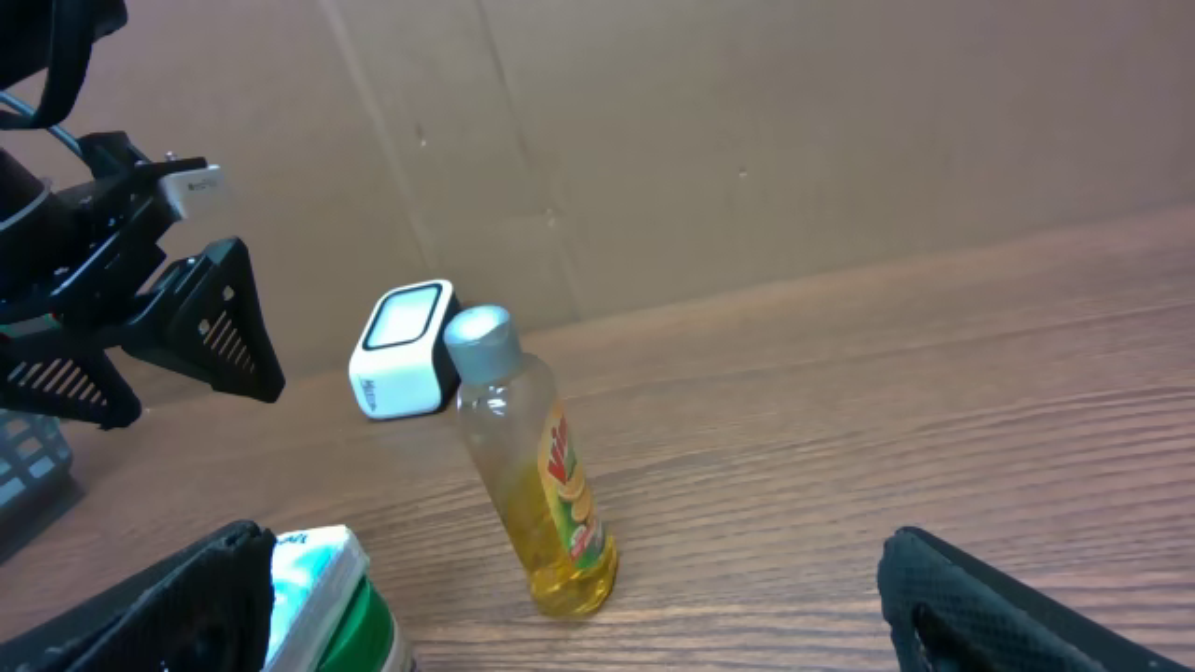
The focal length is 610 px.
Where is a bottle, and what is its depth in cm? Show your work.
Position in the image: (512, 420)
Endpoints: (482, 478), (571, 444)
Size in pixels = sqrt((571 - 482)**2 + (478 - 444)**2) = 95 px
Actual size ~ 4.5 cm
Depth = focal length * actual size / size in pixels = 610 * 4.5 / 95 = 28.9 cm
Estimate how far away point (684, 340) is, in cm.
55.1
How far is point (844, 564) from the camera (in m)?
0.296
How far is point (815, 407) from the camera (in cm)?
41.2
